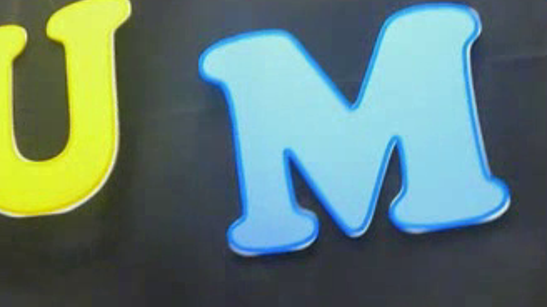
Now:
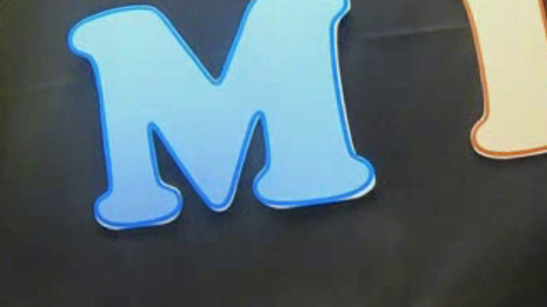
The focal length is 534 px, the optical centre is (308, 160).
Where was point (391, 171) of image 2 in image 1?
[524, 192]
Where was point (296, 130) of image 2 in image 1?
[431, 154]
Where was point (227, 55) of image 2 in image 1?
[362, 80]
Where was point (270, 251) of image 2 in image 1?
[405, 274]
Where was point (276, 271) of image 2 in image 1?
[413, 293]
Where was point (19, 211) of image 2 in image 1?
[148, 237]
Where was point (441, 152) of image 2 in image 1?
out of view
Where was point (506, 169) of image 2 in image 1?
out of view
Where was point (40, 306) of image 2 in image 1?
out of view
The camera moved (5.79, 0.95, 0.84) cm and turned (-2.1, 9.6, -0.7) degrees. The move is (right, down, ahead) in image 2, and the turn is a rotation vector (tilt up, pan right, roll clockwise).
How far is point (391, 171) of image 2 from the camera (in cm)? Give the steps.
Same point in image 1: (524, 192)
Lens distortion: too large to triangulate
Estimated depth ≈ 63.3 cm
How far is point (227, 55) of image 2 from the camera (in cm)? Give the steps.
Same point in image 1: (362, 80)
Lens distortion: too large to triangulate
Estimated depth ≈ 61.1 cm
